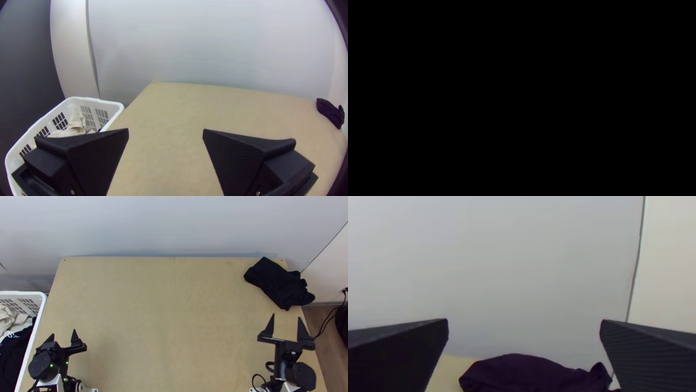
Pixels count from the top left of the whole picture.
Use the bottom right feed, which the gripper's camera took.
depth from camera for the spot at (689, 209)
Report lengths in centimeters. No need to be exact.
73 cm.

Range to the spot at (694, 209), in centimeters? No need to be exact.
74 cm.

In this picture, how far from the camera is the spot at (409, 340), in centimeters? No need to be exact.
8 cm.

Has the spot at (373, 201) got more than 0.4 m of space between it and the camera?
Yes.

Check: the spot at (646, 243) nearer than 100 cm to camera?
Yes.

